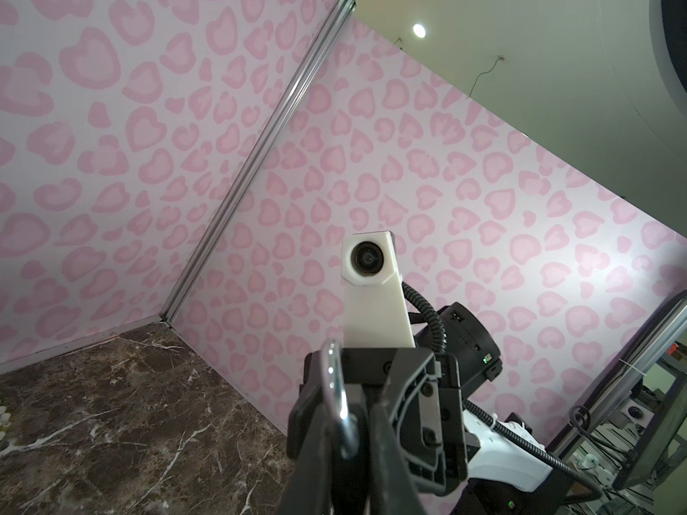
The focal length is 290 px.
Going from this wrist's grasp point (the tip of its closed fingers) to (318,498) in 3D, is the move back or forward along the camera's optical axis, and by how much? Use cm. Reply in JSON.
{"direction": "back", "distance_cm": 3.4}

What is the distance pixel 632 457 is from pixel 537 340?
9.90 inches

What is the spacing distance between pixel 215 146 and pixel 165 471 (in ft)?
2.02

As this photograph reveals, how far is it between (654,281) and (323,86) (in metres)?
0.91

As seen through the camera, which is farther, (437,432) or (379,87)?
(379,87)

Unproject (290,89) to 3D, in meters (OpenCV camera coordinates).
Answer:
(-0.137, -0.406, 0.749)

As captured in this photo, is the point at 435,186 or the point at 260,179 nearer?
the point at 435,186

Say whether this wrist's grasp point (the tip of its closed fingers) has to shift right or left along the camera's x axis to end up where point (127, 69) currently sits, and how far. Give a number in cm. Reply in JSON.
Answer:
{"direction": "left", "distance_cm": 32.1}

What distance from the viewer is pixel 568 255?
0.69m

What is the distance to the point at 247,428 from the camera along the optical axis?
70.8 cm

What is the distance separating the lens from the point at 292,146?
78.7 centimetres

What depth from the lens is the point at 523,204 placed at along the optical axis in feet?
2.31

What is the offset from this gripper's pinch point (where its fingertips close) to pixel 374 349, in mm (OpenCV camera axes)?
(19, 4, 88)

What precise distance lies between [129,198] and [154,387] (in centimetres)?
38.6

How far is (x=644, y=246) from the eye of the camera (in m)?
0.65

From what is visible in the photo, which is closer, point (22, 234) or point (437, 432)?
point (437, 432)

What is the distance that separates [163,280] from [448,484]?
2.721 ft

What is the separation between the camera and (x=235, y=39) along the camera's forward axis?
55.2 centimetres

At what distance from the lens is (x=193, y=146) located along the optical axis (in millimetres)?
613

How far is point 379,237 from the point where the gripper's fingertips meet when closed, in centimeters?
11.6

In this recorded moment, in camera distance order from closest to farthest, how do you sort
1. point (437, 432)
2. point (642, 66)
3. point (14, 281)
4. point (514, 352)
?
1. point (437, 432)
2. point (14, 281)
3. point (514, 352)
4. point (642, 66)

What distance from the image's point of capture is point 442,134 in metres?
0.72

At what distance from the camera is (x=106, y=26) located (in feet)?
1.26

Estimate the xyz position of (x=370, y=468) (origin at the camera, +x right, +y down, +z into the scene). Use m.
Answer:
(0.007, 0.052, 0.076)

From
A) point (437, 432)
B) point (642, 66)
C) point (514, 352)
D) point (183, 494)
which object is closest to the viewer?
point (437, 432)

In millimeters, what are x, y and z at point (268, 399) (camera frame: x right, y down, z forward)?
(-221, 392, 855)

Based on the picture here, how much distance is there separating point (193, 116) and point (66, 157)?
216 millimetres
